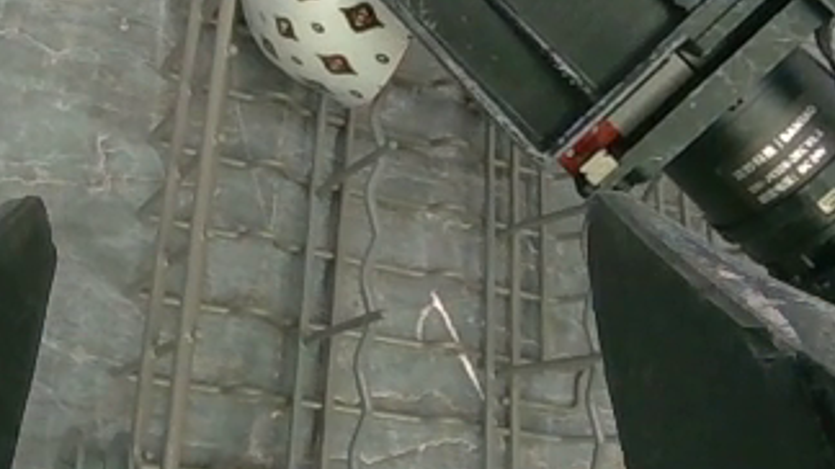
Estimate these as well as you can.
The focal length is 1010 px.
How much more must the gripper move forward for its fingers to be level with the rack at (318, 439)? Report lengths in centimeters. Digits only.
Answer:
5.8
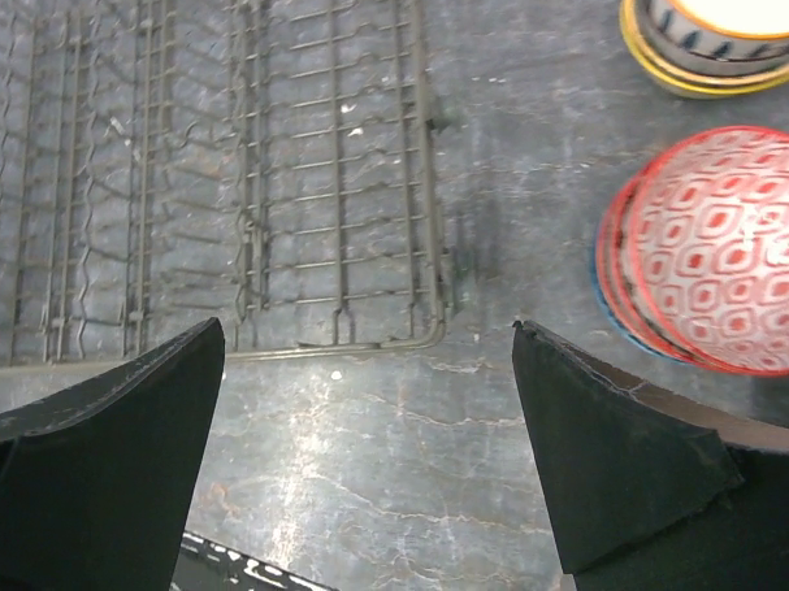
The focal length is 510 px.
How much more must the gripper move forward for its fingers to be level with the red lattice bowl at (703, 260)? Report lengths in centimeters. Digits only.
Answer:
10.1
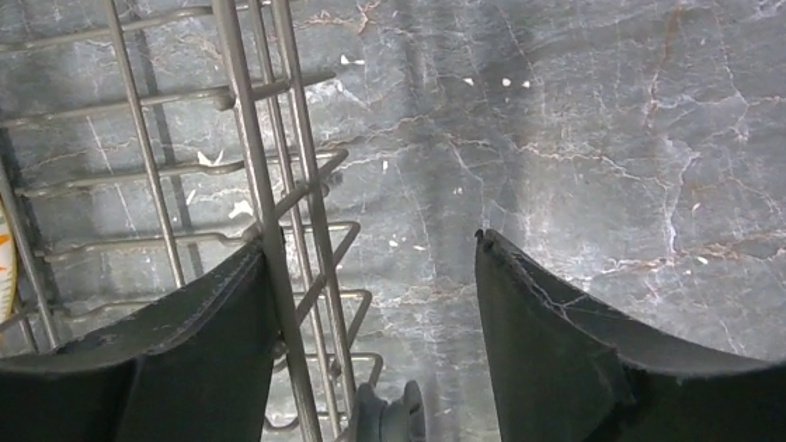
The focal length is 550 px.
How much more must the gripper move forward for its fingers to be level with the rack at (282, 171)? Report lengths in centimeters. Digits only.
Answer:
5.6
